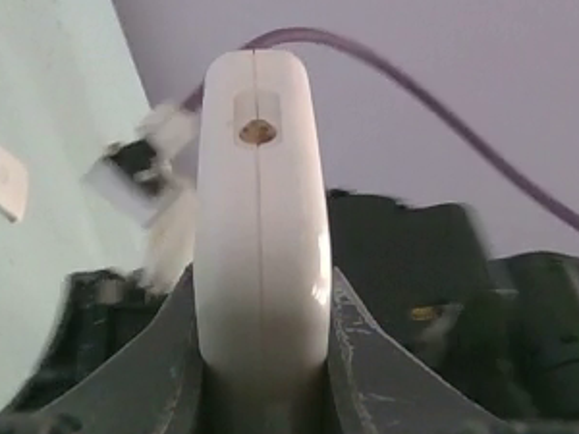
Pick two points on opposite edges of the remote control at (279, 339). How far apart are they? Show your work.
Real size ≈ 1.7 cm
Opposite edges: (199, 339), (327, 339)
Size in the image = 327 - 199 = 128 px
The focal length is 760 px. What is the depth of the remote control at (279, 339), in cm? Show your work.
Depth = focal length · real size / size in the image = 760 · 1.7 / 128 = 10.1 cm
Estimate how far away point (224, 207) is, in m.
0.10
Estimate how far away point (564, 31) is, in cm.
83.5
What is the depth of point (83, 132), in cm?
65.4
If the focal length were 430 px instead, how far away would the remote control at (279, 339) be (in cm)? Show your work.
Depth = focal length · real size / size in the image = 430 · 1.7 / 128 = 5.7 cm
